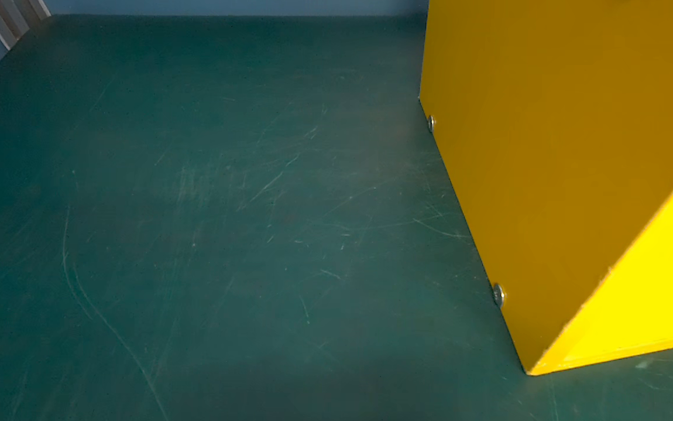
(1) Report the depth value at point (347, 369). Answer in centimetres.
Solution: 16.9 centimetres.
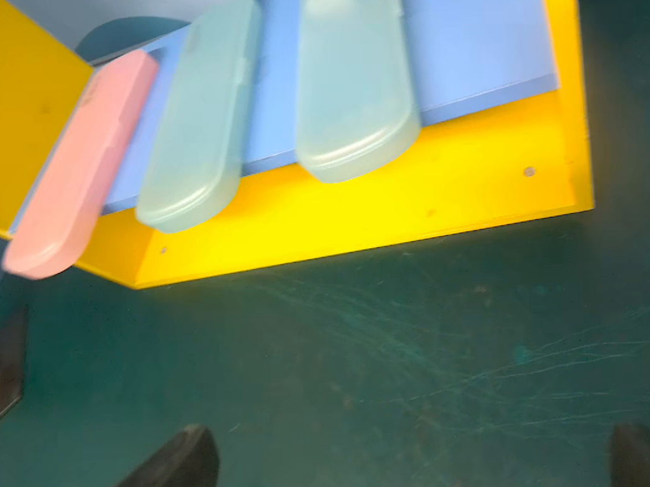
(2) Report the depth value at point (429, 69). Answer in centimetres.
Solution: 23.8 centimetres.
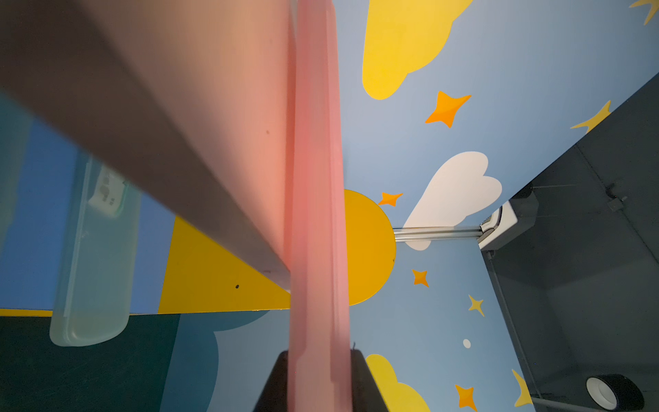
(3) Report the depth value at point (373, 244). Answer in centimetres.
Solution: 39.7 centimetres.
